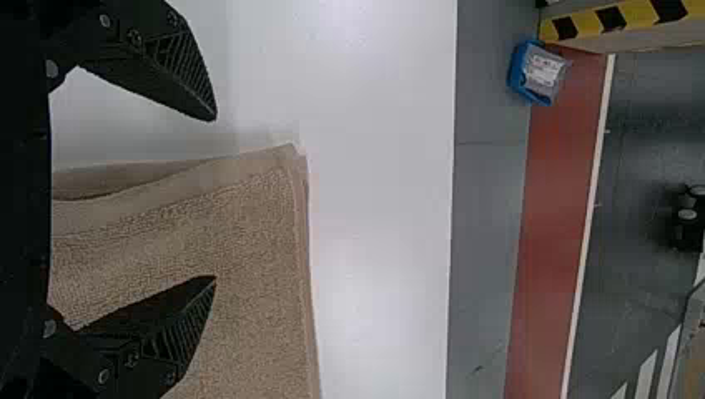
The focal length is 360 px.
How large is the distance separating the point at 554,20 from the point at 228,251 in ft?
6.492

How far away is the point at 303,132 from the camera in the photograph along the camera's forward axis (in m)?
0.248

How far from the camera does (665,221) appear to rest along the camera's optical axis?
362.7cm

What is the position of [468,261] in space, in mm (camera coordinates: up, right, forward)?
(-307, 554, 1728)

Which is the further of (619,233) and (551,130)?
(619,233)

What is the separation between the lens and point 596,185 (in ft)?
8.052

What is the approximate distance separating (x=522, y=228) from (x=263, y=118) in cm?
201.9

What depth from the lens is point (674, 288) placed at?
14.101ft

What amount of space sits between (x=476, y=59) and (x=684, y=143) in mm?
3410

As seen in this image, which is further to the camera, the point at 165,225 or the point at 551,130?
the point at 551,130

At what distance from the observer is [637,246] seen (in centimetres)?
324.8

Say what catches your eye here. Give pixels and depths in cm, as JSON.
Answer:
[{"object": "plastic-wrapped packet", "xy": [544, 73], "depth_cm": 163.8}]

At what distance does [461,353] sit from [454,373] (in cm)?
10.7

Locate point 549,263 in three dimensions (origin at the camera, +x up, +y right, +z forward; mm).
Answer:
(-412, 1236, 2248)

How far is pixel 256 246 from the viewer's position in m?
0.230

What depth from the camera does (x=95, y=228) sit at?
0.167m

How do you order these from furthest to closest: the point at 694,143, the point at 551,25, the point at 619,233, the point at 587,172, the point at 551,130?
the point at 694,143 → the point at 619,233 → the point at 587,172 → the point at 551,130 → the point at 551,25

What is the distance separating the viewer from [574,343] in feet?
8.969
